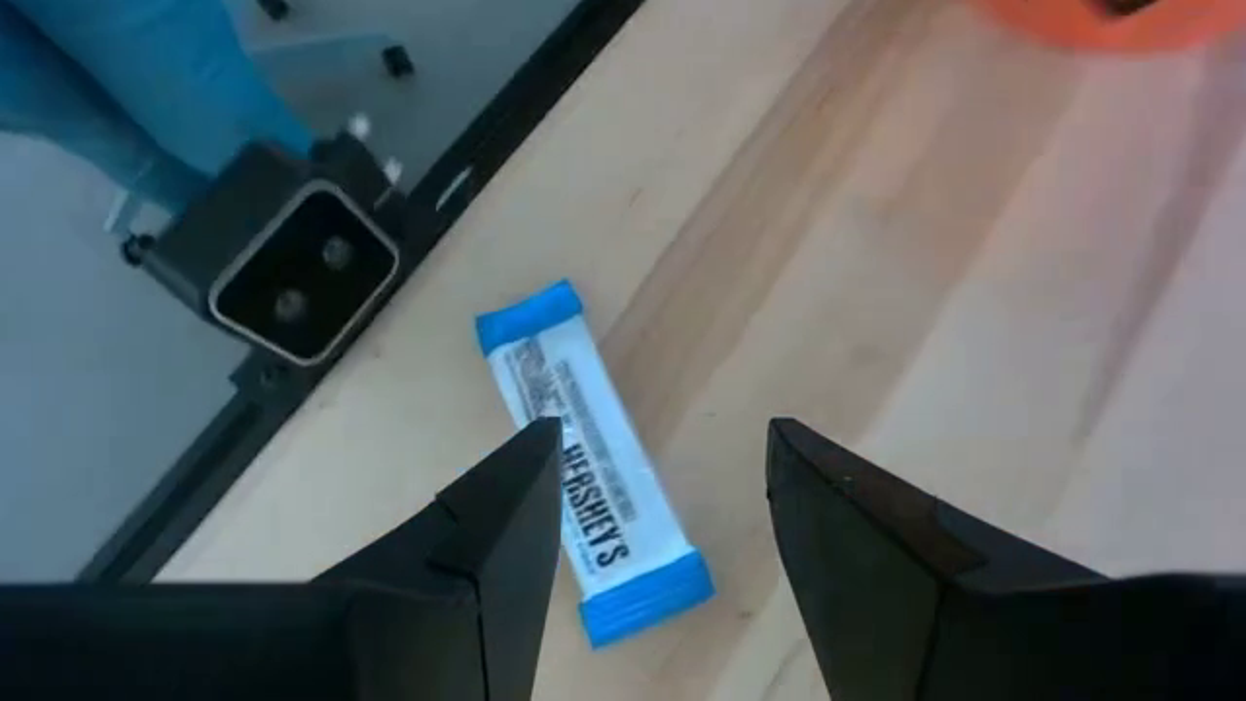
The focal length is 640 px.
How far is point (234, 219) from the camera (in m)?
0.15
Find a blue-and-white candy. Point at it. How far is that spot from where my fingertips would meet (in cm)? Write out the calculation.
Where the fingertips would meet: pixel (681, 456), depth ≈ 10.9 cm
Blue-and-white candy: pixel (588, 478), depth ≈ 16.1 cm
Ahead = object depth − fingertip depth = 16.1 − 10.9 = 5.2 cm
Right of the fingertips ≈ -1.8 cm
Down from the fingertips ≈ 1.4 cm
Distance = √(ahead² + right² + down²) = √(5.2² + (-1.8)² + 1.4²) = 5.7 cm
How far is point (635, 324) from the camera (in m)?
0.19
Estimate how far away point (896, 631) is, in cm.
6.7
